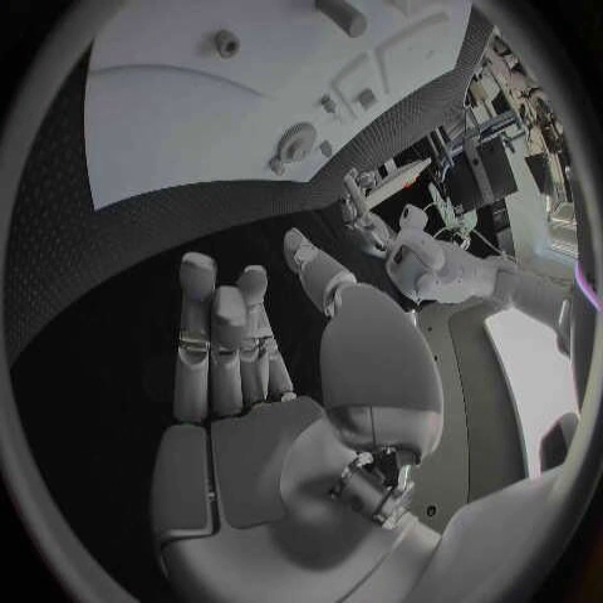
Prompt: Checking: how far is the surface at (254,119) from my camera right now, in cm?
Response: 13.3 cm.

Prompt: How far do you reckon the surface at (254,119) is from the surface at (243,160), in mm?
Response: 53 mm.

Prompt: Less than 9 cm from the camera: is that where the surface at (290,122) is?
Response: Nope.

